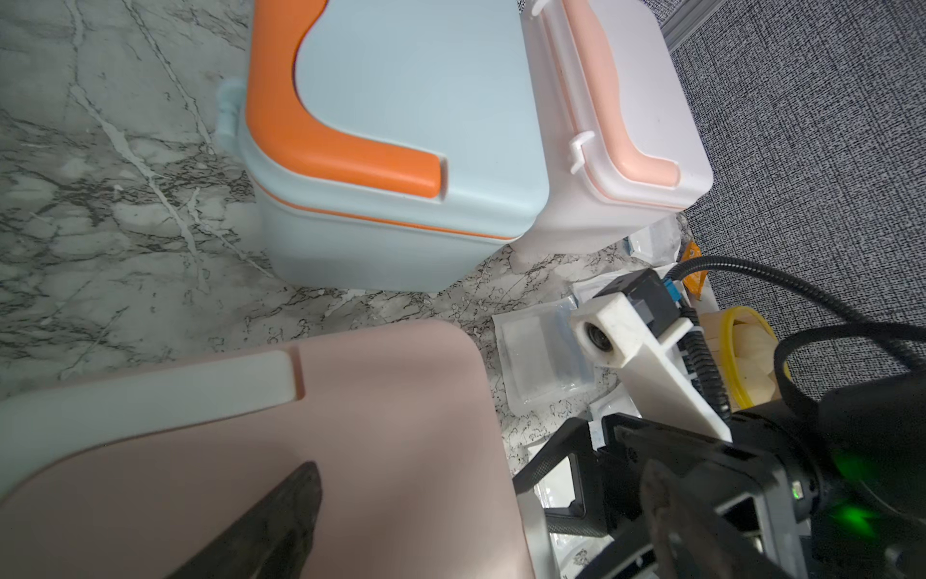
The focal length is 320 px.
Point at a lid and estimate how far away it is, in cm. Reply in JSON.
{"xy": [387, 97], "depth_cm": 14.4}
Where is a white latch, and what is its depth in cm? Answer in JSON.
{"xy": [586, 135], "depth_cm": 24.6}
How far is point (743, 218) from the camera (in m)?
0.59
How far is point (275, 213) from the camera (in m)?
0.15
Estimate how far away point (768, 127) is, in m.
0.55
